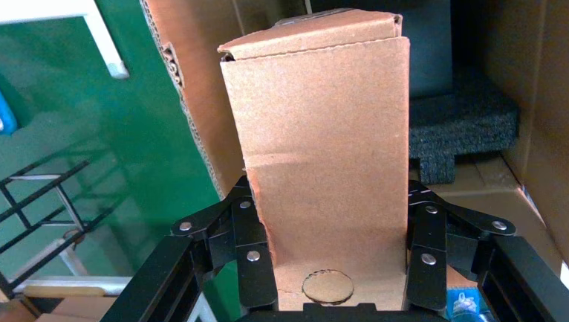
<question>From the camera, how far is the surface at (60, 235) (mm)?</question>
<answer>approximately 1739 millimeters</answer>
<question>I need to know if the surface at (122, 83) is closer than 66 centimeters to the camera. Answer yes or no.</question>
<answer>no</answer>
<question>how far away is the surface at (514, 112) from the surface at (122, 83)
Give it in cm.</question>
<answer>approximately 132.7 centimeters</answer>
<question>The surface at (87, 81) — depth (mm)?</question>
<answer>approximately 1320 millimeters</answer>
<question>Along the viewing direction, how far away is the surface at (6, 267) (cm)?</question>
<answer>approximately 163.7 centimeters</answer>
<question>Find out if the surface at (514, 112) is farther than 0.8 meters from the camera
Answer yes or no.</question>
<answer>no</answer>
